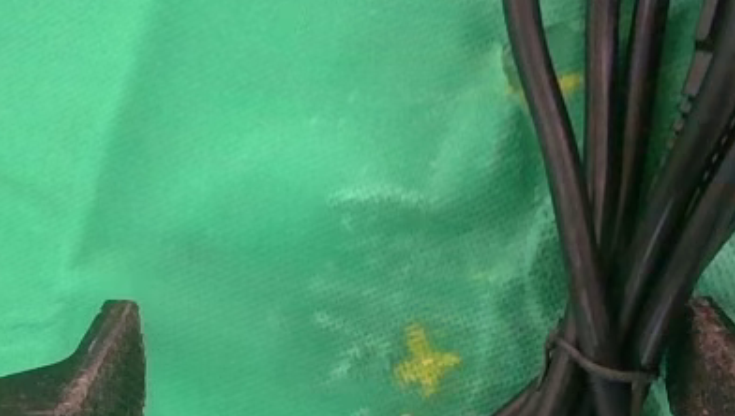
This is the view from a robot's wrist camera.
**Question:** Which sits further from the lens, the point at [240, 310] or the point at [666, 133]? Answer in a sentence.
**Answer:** I'd go with the point at [240, 310].

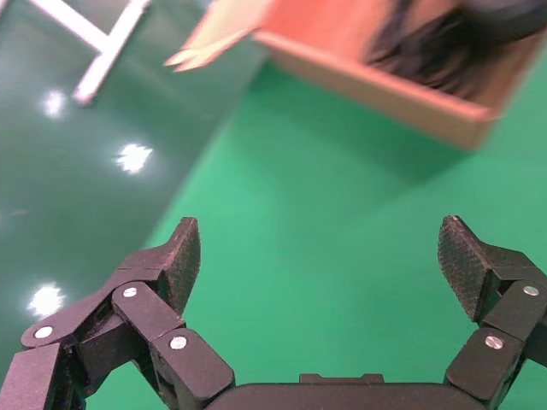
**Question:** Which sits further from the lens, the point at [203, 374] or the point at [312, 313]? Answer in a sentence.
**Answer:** I'd go with the point at [312, 313].

